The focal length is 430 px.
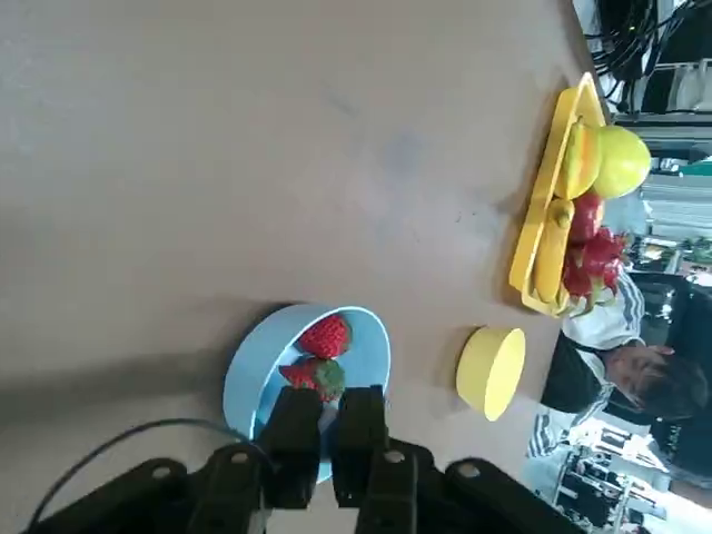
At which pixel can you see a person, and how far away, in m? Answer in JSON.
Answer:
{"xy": [624, 377], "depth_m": 1.226}

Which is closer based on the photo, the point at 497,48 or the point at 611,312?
the point at 497,48

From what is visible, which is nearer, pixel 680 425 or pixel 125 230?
pixel 125 230

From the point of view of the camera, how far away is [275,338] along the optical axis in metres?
0.240

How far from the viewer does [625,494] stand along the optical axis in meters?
5.023

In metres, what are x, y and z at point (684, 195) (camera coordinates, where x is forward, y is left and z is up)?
(5.423, -4.137, 0.972)

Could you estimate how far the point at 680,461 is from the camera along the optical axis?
1.914 metres

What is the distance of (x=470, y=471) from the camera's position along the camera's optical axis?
0.100 m

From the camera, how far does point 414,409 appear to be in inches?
18.31

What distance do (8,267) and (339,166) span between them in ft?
0.638

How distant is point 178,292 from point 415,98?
24.2cm

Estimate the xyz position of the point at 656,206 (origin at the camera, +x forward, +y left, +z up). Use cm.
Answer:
(561.8, -391.8, 86.0)

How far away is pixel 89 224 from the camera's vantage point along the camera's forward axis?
187 mm

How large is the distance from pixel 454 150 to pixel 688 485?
92.53 inches

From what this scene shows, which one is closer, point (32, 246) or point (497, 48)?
point (32, 246)

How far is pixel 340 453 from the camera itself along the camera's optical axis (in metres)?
0.112

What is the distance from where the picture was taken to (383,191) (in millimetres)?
343

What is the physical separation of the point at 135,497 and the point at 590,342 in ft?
4.681
